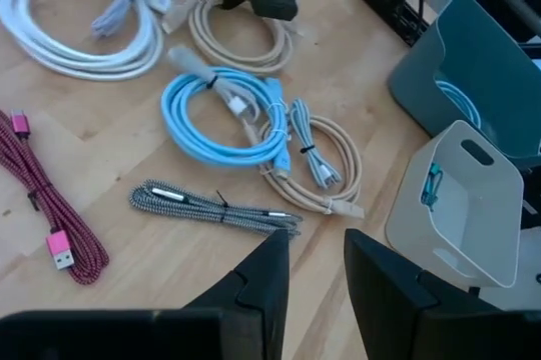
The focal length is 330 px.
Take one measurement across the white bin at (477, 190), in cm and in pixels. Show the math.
True span ≈ 16.9 cm
Opposite edges: (397, 198), (521, 207)
Apparent span = √((521 - 397)² + (207 - 198)²) = 124 px
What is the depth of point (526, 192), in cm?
68.6
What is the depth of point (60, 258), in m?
0.249
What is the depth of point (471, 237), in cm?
46.0
